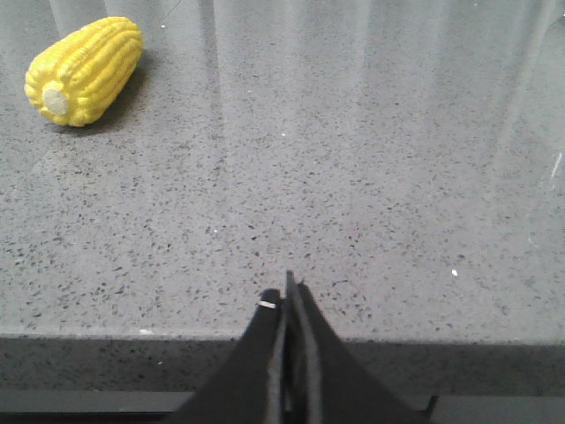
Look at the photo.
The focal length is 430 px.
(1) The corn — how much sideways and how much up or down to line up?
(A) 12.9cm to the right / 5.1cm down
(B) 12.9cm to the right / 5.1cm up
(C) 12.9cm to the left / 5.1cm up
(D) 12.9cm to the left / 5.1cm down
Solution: (C) 12.9cm to the left / 5.1cm up
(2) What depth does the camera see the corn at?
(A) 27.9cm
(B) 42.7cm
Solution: (A) 27.9cm
